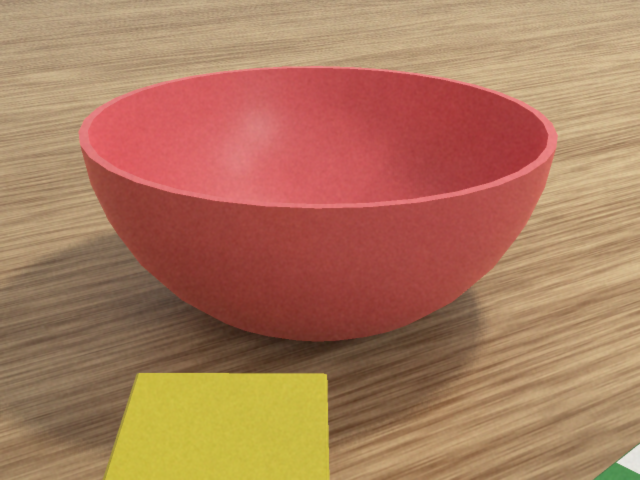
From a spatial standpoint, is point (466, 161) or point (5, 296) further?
point (466, 161)

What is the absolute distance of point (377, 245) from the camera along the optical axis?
0.855ft

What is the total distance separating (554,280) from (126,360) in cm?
16.4

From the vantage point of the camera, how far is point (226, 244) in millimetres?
263

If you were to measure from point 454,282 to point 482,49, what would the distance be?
481 mm

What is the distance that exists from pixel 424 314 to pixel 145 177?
123mm

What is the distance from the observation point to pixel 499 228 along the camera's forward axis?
11.10 inches

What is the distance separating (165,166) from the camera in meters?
0.369

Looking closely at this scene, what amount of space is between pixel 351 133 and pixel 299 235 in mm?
149

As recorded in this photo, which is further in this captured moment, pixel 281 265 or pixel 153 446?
pixel 281 265

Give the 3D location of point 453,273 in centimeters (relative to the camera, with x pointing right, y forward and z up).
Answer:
(4.0, 28.2, -1.0)

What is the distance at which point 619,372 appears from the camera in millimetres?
303

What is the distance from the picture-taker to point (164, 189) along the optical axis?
264 mm

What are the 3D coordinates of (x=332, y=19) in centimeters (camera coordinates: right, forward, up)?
(1.1, 84.0, 19.4)

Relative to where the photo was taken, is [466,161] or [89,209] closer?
[466,161]

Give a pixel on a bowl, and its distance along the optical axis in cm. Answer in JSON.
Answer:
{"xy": [317, 162], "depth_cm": 39.9}

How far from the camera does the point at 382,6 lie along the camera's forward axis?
901mm

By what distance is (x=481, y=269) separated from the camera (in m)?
0.295
